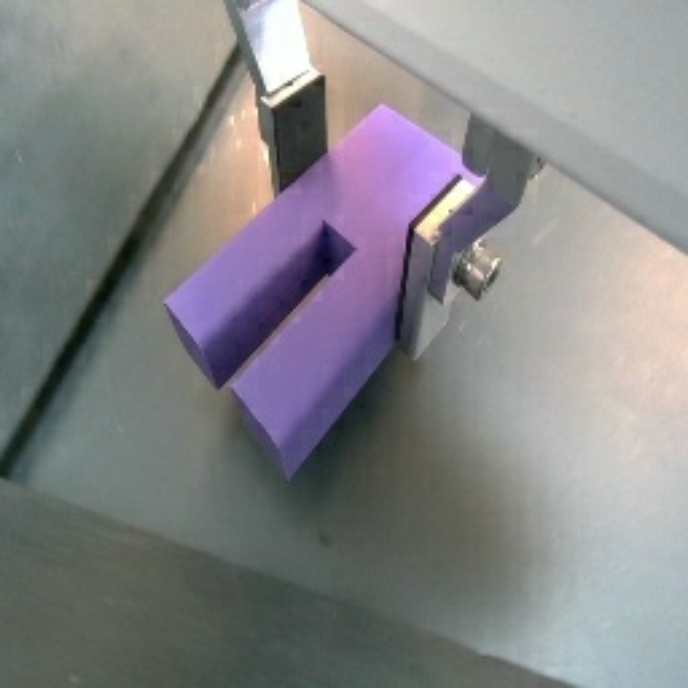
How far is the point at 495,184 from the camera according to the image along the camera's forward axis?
0.097m

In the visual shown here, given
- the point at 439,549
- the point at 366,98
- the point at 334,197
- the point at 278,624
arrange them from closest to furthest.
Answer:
the point at 278,624 → the point at 439,549 → the point at 334,197 → the point at 366,98

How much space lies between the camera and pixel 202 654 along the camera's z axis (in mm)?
89

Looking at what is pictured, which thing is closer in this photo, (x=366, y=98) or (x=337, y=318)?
(x=337, y=318)

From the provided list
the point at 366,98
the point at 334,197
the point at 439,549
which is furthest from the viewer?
the point at 366,98

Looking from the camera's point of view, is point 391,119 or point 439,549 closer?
point 439,549

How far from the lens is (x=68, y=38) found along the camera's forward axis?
180mm

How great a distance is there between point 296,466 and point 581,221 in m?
0.152

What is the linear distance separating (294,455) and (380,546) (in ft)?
0.111

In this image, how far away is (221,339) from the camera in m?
0.136

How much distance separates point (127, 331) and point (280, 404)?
86mm

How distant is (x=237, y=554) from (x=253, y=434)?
2.8 centimetres

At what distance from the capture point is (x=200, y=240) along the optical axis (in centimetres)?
19.0

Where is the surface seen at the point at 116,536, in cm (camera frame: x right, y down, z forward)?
(-6.3, 4.2, 12.0)

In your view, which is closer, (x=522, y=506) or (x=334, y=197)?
(x=522, y=506)

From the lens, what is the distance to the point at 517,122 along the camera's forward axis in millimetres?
66

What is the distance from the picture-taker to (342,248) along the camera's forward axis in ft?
0.489

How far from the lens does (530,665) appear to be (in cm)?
11.2

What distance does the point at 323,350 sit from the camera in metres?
0.127

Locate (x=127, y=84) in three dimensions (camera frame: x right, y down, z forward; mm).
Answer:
(-98, -91, 195)

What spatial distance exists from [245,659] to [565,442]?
0.370 ft

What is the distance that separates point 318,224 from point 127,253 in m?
0.094

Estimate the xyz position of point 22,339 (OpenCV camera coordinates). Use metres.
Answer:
(-0.112, -0.001, 0.148)
